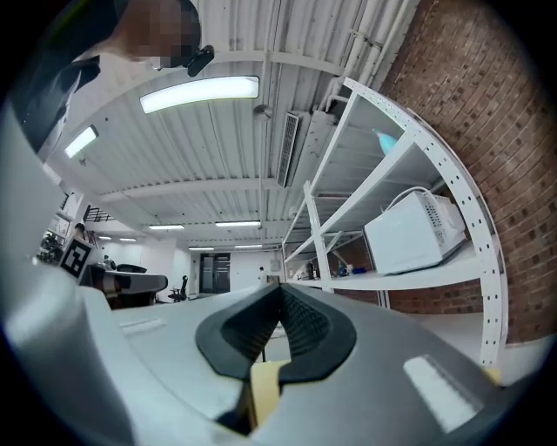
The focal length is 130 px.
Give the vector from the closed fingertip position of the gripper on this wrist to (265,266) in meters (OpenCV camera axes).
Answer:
(-0.800, 2.230, 5.999)

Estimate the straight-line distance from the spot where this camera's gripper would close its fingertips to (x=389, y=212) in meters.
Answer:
0.540

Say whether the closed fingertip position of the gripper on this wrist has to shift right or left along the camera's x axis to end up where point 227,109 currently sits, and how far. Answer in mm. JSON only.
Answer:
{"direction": "left", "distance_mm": 652}

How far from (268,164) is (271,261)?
5.145 meters

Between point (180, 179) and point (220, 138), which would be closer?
point (220, 138)

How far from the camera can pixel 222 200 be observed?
293.9 centimetres

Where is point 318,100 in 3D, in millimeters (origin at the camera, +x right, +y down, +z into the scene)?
(430, -1433, 1233)

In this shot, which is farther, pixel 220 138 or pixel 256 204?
pixel 256 204

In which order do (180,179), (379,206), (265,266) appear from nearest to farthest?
(379,206) → (180,179) → (265,266)

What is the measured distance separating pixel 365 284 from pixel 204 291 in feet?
21.936

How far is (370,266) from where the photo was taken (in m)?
1.145

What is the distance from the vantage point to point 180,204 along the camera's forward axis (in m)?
2.802

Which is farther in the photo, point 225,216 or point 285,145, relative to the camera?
point 225,216

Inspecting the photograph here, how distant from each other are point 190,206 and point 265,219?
219.2 centimetres

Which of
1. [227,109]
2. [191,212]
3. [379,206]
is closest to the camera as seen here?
[379,206]

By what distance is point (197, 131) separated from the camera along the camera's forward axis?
4.568 feet

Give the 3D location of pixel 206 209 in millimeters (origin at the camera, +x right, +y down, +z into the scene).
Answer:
(-2021, -255, 3198)

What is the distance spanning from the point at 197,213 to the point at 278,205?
2315 mm

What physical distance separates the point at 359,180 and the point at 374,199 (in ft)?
2.121

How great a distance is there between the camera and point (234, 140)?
1649mm

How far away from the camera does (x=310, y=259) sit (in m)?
2.658

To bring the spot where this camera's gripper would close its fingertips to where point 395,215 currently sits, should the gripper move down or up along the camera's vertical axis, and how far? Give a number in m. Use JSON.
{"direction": "up", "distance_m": 0.066}

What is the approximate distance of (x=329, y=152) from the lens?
815 millimetres

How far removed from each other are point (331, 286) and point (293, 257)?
1.245 meters

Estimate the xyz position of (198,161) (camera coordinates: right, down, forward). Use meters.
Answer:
(-1.386, -0.953, 1.852)

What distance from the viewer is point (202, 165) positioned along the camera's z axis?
194.7 cm

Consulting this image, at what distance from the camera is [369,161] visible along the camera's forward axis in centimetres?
91.9
